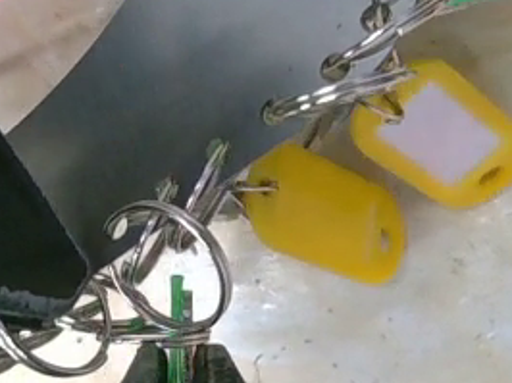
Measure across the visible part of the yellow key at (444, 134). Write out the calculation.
Actual size ~ 2.2 cm
Endpoints: (405, 180), (480, 92)
Size in the image = sqrt((480 - 405)**2 + (180 - 92)**2) = 116 px
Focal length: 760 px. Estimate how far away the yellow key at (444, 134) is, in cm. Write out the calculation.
Depth = focal length * actual size / size in the image = 760 * 2.2 / 116 = 14.4 cm
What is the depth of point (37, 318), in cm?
10.9
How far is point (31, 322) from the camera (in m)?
0.11
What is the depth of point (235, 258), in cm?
18.6
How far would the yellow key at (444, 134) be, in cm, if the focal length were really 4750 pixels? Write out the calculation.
Depth = focal length * actual size / size in the image = 4750 * 2.2 / 116 = 90.1 cm
